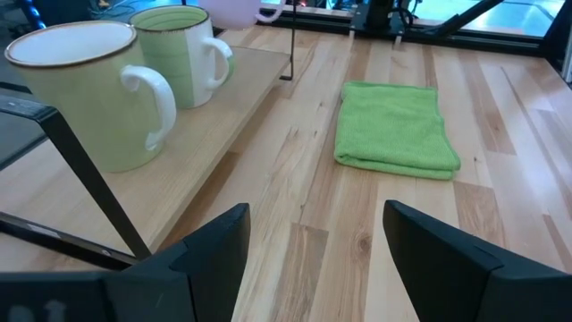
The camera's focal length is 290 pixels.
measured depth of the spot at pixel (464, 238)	2.9 inches
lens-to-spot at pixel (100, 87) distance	9.0 inches
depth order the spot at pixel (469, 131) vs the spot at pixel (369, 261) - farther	the spot at pixel (469, 131)
